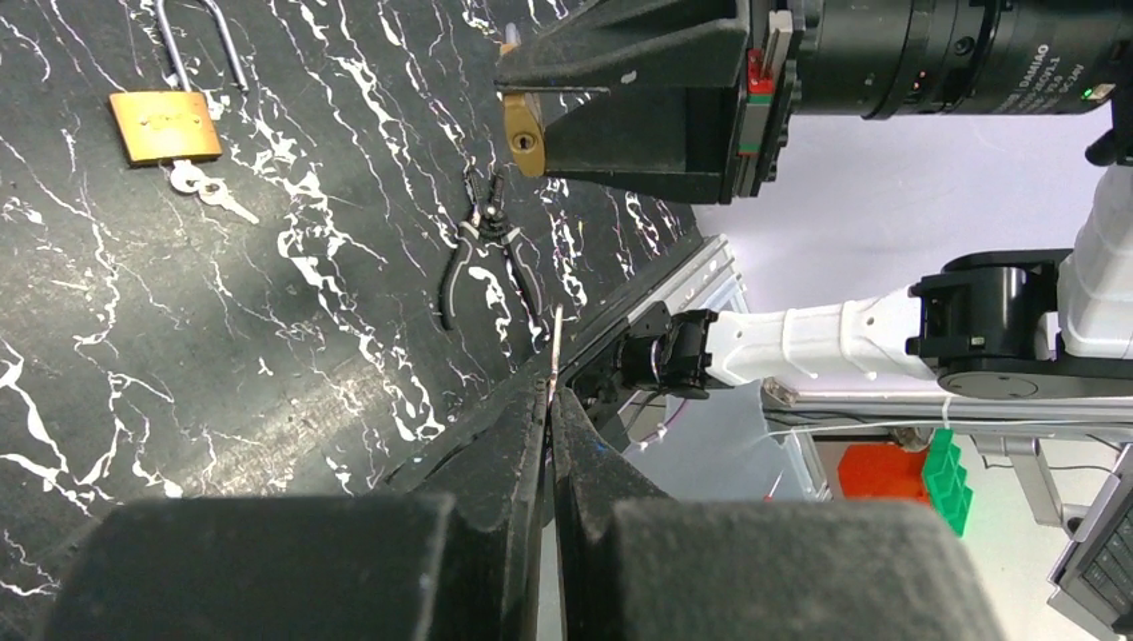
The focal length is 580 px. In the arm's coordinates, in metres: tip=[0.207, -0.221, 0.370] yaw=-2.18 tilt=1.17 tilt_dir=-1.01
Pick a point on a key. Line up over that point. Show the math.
Key: at (214, 194)
Where the gripper would land: (212, 401)
Error right in the image ≈ -0.011 m
Error up in the image ≈ 0.150 m
Image right, in the arm's axes = (cos(yaw), sin(yaw)) = (cos(-2.18), sin(-2.18)) = (-0.572, -0.820)
Image up, in the arm's axes = (-sin(yaw), cos(yaw)) = (0.820, -0.572)
Move = error right · image right + error up · image up = -0.011 · (-0.572, -0.820) + 0.150 · (0.820, -0.572) = (0.129, -0.077) m
New position = tip + move = (0.207, -0.221) + (0.129, -0.077) = (0.336, -0.298) m
Distance to move = √(0.129² + (-0.077)²) = 0.150 m
Already lined up (within 0.02 m)? 0.150 ≥ 0.02, so no
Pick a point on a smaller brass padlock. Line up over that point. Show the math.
Smaller brass padlock: at (167, 127)
Where the gripper would land: (212, 401)
Error right in the image ≈ -0.044 m
Error up in the image ≈ 0.186 m
Image right, in the arm's axes = (cos(yaw), sin(yaw)) = (cos(-2.18), sin(-2.18)) = (-0.572, -0.820)
Image up, in the arm's axes = (-sin(yaw), cos(yaw)) = (0.820, -0.572)
Move = error right · image right + error up · image up = -0.044 · (-0.572, -0.820) + 0.186 · (0.820, -0.572) = (0.178, -0.070) m
New position = tip + move = (0.207, -0.221) + (0.178, -0.070) = (0.385, -0.291) m
Distance to move = √(0.178² + (-0.070)²) = 0.191 m
Already lined up (within 0.02 m)? 0.191 ≥ 0.02, so no
